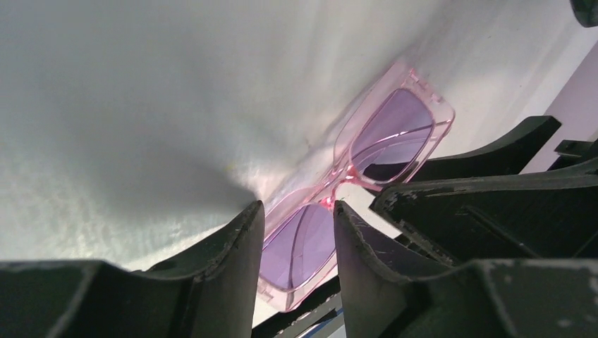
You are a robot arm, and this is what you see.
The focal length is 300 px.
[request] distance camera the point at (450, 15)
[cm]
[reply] 16.5 cm.
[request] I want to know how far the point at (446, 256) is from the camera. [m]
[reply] It's 0.123 m away.
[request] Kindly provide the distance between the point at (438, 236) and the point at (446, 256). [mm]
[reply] The distance is about 9 mm.
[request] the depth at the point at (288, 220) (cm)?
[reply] It's 16.6 cm away.
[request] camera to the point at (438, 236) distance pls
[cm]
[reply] 12.4 cm or so.
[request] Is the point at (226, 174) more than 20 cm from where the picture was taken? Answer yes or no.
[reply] no
